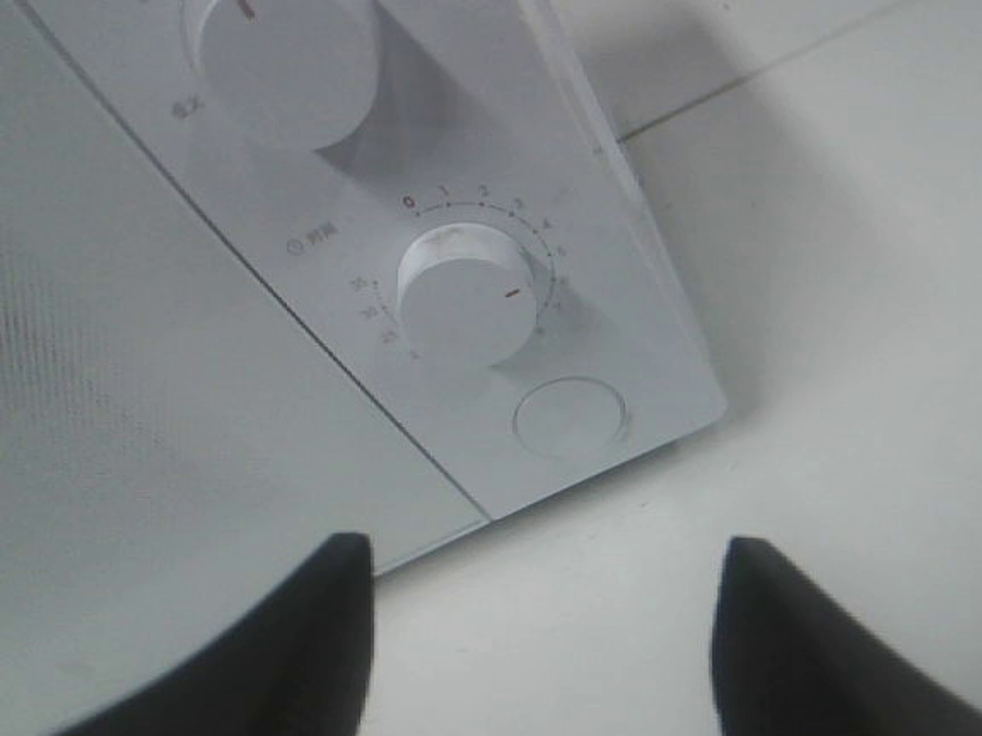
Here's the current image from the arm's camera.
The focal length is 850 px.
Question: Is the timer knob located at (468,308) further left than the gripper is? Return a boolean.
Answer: true

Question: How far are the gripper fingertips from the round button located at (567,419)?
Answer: about 15.4 centimetres

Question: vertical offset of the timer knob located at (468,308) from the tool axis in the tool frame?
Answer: up by 1.6 centimetres

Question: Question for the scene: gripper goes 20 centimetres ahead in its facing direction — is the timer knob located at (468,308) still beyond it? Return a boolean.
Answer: false

